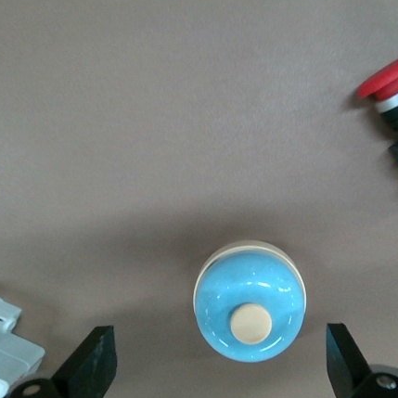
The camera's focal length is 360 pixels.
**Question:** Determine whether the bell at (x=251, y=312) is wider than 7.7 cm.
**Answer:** No

